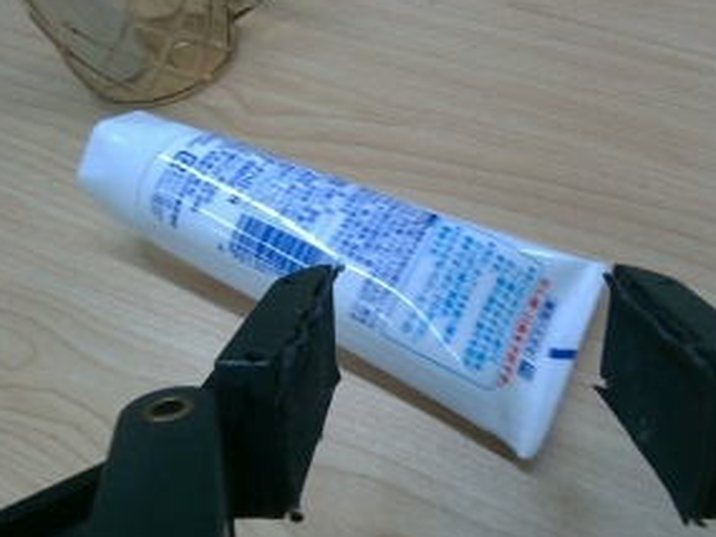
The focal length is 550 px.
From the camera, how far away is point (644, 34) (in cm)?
21.9

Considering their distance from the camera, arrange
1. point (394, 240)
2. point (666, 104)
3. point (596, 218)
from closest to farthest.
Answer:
1. point (394, 240)
2. point (596, 218)
3. point (666, 104)

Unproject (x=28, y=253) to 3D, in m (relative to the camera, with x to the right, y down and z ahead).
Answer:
(-0.114, -0.005, 0.207)

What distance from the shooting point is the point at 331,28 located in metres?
0.255

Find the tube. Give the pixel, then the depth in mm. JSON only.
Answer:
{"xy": [376, 255], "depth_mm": 145}

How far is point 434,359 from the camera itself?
0.136 metres

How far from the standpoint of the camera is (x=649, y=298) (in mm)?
83

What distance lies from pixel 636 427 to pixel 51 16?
9.11 inches

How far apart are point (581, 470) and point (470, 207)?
9.0 cm

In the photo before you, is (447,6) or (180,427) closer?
(180,427)

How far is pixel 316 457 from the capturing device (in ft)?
0.480

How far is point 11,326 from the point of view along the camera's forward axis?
0.189m

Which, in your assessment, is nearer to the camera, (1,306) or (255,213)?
(255,213)

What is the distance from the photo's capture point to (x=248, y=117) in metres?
0.229

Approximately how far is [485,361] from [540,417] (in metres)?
0.019

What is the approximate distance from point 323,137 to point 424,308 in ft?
0.332

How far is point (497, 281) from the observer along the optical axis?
0.480ft

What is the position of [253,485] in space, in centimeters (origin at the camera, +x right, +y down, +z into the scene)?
(-1.3, 2.8, 7.4)
